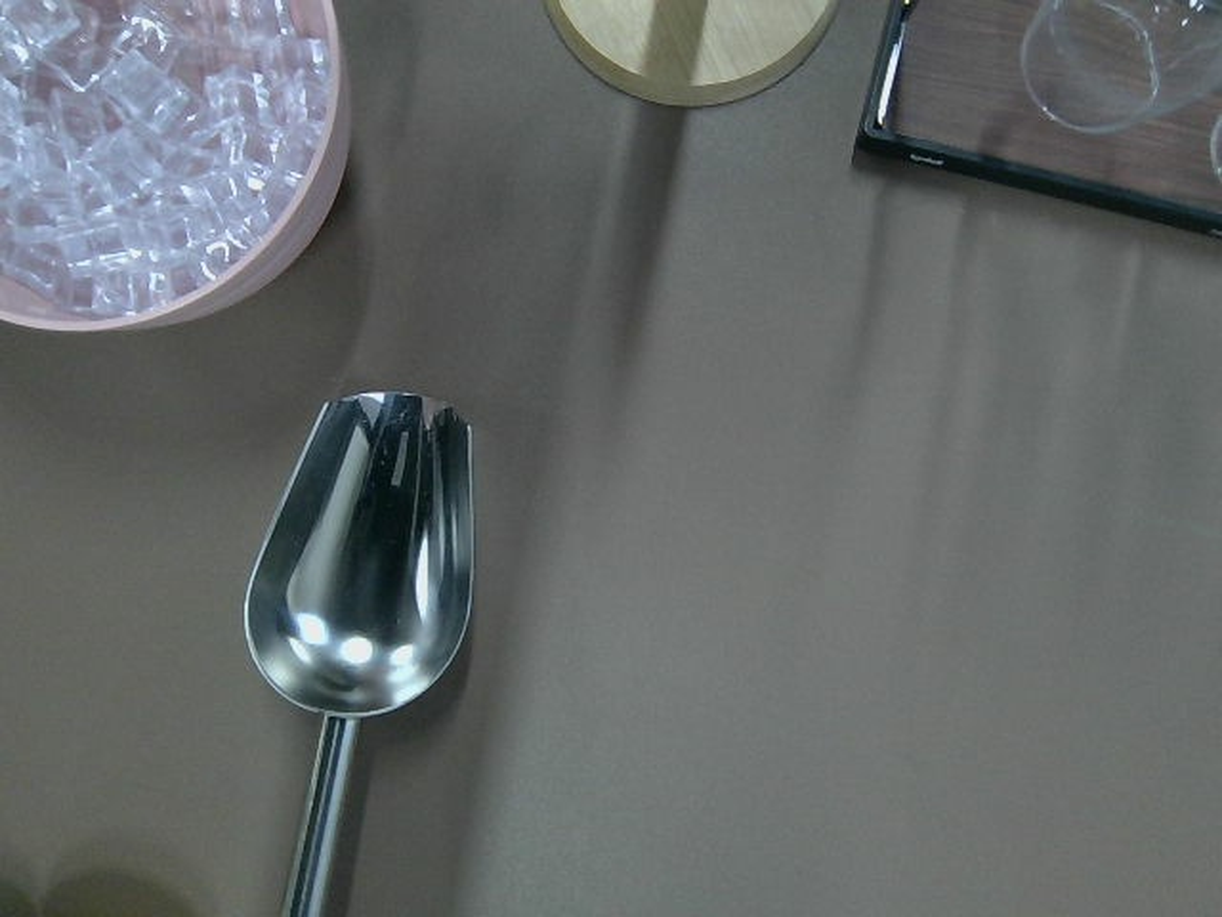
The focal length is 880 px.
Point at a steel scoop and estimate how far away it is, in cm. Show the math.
Position in the image: (365, 562)
Edges: (251, 654), (457, 654)
Size in pixels = 457 - 251 = 206 px
Actual size ~ 8.8 cm
Depth = focal length * actual size / size in pixels = 880 * 8.8 / 206 = 37.6 cm
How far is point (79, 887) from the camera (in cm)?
42.2
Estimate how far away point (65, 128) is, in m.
0.38
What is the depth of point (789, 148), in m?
0.43
